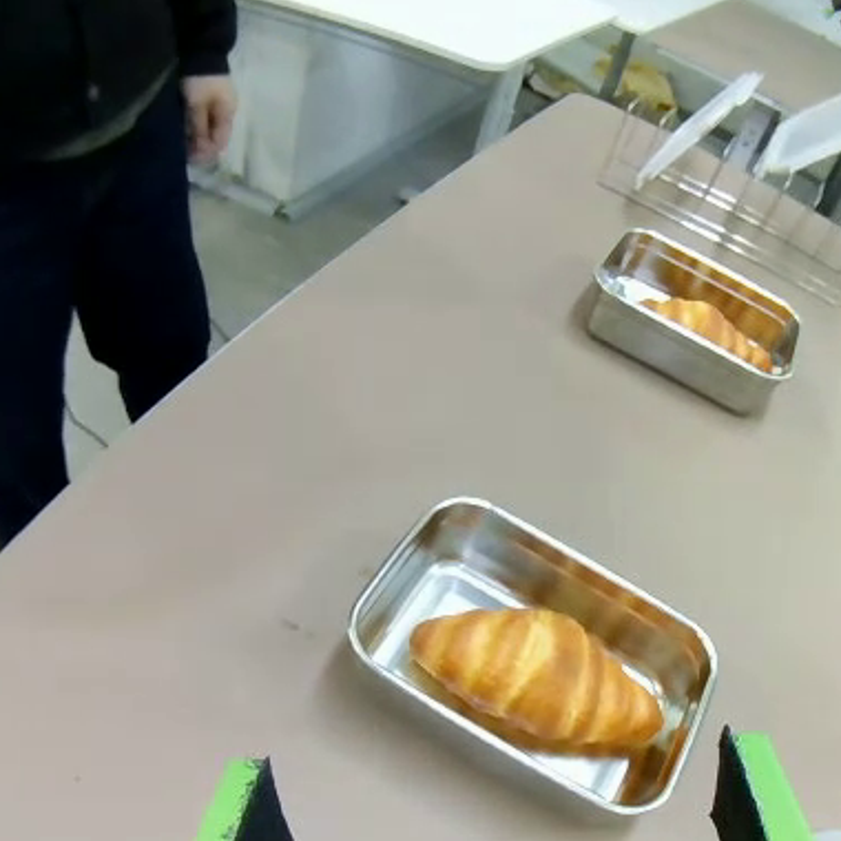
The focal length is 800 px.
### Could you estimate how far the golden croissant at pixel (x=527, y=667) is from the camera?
42.2 cm.

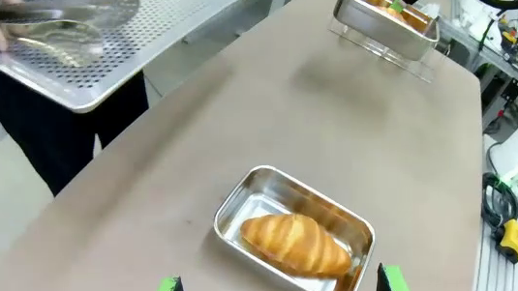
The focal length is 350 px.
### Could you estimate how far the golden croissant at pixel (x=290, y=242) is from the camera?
41.8 cm.

